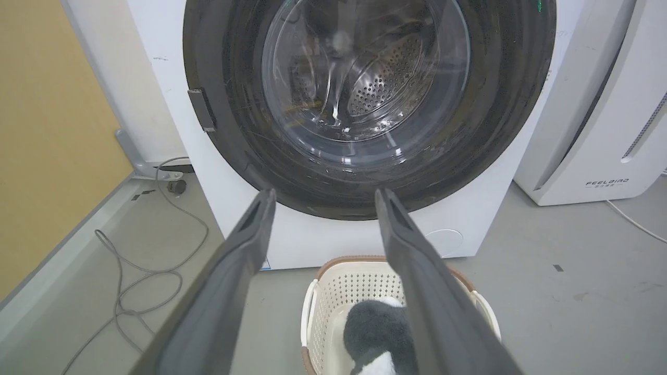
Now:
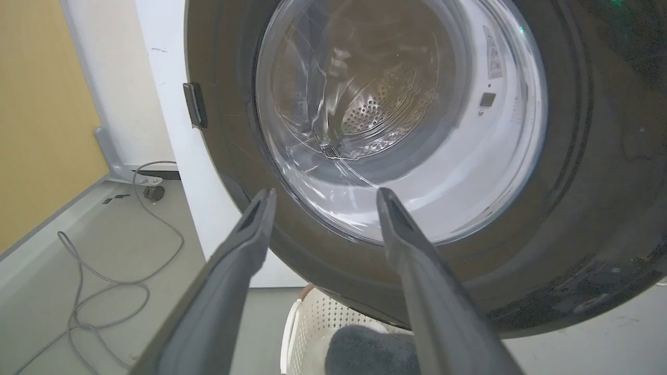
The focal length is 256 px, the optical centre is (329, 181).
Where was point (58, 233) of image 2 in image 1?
[95, 231]
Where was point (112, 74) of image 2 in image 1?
[123, 77]
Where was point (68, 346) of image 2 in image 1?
[116, 330]
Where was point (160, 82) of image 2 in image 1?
[166, 89]
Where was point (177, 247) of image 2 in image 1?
[204, 234]
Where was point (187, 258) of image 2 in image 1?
[213, 245]
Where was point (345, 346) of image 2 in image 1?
[361, 320]
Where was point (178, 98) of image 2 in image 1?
[185, 103]
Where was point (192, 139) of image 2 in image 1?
[204, 141]
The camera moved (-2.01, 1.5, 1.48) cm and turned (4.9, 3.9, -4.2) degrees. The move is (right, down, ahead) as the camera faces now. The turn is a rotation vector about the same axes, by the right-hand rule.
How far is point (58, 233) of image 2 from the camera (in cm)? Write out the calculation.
Match in image 1: (95, 231)
Lens distortion: too large to triangulate
Depth by eye ~ 74.5 cm
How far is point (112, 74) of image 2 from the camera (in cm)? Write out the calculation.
Match in image 1: (123, 77)
Lens distortion: too large to triangulate
Depth by eye ~ 79.6 cm
